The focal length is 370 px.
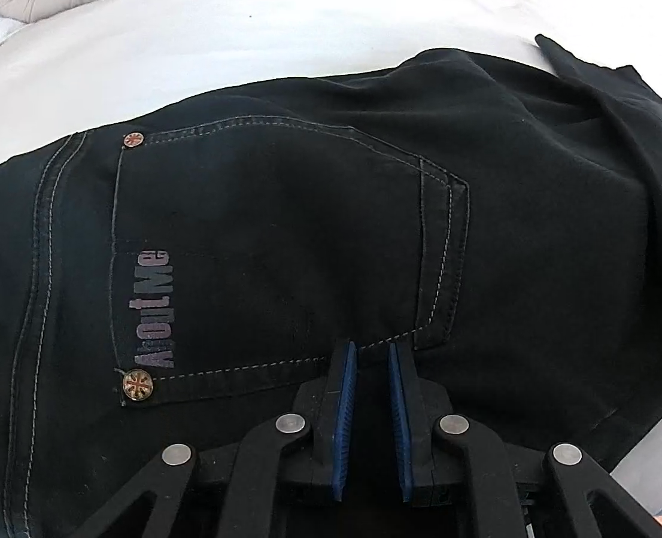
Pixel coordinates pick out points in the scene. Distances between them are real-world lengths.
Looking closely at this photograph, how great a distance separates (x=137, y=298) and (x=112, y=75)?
0.32m

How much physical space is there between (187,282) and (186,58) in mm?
300

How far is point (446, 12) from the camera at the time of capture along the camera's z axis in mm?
475

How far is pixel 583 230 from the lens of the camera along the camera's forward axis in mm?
130

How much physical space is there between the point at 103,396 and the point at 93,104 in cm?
28.0

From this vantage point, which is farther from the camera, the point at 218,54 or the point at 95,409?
the point at 218,54

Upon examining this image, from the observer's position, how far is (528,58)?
1.236 feet

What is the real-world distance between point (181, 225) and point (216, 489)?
100 mm

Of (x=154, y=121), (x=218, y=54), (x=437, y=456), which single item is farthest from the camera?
(x=218, y=54)

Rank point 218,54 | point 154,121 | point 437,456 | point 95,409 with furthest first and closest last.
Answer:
point 218,54 > point 154,121 > point 95,409 > point 437,456

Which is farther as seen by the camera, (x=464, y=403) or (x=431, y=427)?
(x=464, y=403)

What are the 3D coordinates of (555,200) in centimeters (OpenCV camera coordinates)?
(9.5, -2.9, 13.4)

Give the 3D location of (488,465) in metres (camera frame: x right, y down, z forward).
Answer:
(0.030, 0.040, 0.061)

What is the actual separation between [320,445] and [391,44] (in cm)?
39.9

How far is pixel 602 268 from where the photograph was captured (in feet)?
0.41

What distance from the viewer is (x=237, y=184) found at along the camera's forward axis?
0.14 metres

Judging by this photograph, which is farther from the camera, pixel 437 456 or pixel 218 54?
pixel 218 54

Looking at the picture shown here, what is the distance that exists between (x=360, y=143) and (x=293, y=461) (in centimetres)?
12.3

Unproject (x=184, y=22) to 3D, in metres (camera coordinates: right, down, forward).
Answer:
(-0.216, -0.341, 0.403)

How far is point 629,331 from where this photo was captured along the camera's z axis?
4.59 inches

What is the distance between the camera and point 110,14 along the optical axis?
1.657 ft

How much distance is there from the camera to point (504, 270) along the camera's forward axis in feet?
0.43

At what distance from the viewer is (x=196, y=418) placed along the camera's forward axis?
0.11m
